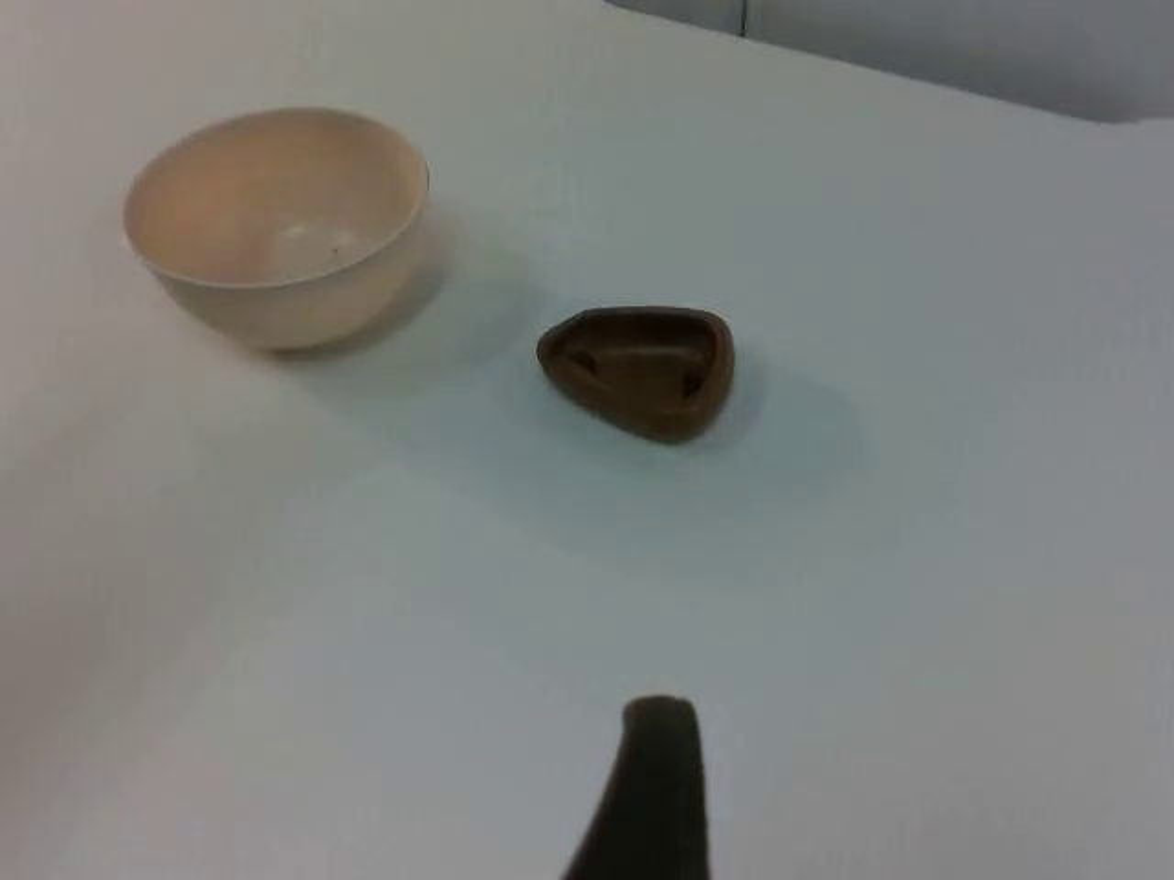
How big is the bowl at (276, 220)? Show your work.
Physical size ≈ 13.8 cm
Edges: (125, 229), (419, 229)
Size in the image = 419 − 125 = 294 px
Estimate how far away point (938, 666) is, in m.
0.434
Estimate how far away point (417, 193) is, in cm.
55.1
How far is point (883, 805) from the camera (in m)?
0.398
